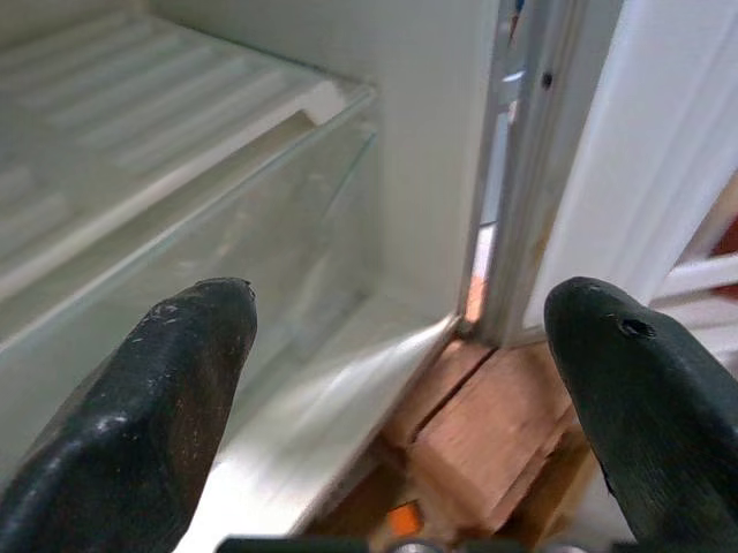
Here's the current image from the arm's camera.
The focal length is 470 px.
The z-distance from the camera to pixel (341, 221) is 0.397 metres.
The estimated depth of pixel (266, 214) from the camera is 0.306 metres.
The distance between the lens and pixel (672, 177) is 0.256 metres.
Looking at pixel (183, 362) and pixel (232, 512), the camera sits closer to pixel (183, 362).
